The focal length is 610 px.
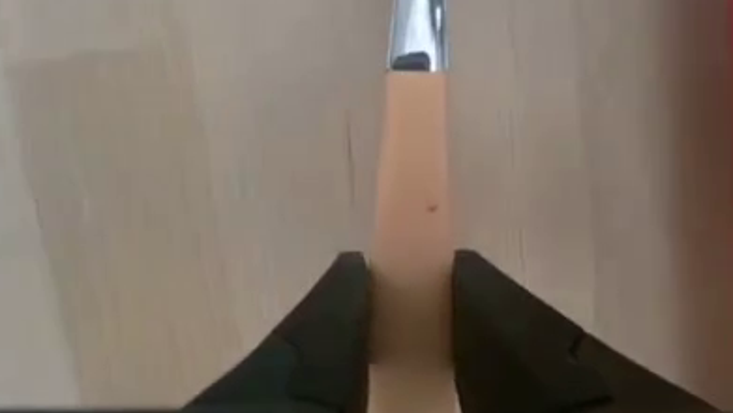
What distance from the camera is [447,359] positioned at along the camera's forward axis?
0.306 feet

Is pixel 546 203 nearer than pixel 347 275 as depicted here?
No

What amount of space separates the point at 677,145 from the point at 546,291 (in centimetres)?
4.5

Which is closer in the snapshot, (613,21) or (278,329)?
(278,329)

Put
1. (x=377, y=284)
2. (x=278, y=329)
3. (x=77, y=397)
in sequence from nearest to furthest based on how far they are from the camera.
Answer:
1. (x=278, y=329)
2. (x=377, y=284)
3. (x=77, y=397)

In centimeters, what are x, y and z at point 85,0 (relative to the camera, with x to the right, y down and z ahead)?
(-6.3, -4.6, 13.1)

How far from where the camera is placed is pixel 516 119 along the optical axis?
136 mm

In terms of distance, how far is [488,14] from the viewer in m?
0.13

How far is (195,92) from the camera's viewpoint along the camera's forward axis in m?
0.14

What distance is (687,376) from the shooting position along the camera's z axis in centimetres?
15.0

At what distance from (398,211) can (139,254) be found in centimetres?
7.6

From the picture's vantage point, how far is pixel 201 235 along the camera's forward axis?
14.3 centimetres

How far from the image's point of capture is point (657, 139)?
0.14 metres

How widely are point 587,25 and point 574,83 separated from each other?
0.042 ft

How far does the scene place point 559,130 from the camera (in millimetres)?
137

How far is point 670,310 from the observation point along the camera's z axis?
14.6cm

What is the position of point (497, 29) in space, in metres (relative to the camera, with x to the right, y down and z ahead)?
(0.029, -0.039, 0.132)

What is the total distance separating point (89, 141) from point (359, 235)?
6.7 cm

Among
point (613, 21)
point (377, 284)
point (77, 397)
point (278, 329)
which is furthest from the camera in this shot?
point (77, 397)

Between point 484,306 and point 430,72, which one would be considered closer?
point 484,306

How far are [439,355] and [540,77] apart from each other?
0.234ft

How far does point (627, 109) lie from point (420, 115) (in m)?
0.06

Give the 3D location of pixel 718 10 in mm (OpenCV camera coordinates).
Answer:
(77, -43, 131)
